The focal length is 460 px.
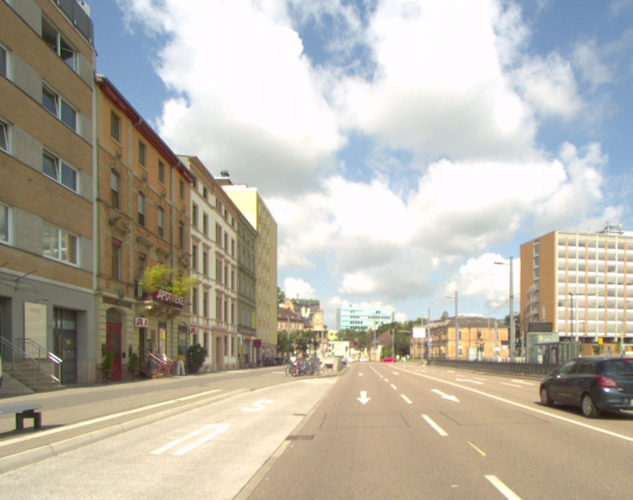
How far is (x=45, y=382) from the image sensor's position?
57.6 feet

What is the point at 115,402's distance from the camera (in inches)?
571

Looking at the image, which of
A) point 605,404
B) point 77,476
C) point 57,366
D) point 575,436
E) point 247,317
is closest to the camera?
point 77,476

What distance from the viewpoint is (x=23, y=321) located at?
18839mm

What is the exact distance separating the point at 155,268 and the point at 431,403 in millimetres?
19100

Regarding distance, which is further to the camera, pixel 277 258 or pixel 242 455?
pixel 277 258

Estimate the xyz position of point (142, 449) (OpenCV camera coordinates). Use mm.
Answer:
(-2997, 3392, 7628)

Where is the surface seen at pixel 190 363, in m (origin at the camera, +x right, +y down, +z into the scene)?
(-9.51, 8.66, 34.95)

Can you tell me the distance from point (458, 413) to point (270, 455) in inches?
271

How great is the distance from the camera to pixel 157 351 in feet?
92.0

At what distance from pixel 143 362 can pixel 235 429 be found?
835 inches

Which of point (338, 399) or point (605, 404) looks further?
point (338, 399)

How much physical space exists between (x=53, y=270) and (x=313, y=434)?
54.1 feet

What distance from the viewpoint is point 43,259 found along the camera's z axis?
2072cm

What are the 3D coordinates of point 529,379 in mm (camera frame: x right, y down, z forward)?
(13477, 7971, 27091)

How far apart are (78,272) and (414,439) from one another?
19.5 meters

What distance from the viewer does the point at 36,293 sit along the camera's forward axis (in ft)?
66.7

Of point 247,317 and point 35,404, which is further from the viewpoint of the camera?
point 247,317

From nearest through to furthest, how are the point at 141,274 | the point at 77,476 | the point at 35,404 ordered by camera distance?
1. the point at 77,476
2. the point at 35,404
3. the point at 141,274

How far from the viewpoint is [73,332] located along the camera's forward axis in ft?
74.5

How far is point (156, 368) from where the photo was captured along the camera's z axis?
27227 mm

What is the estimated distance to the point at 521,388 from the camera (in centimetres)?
2074

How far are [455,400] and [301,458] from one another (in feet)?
32.8
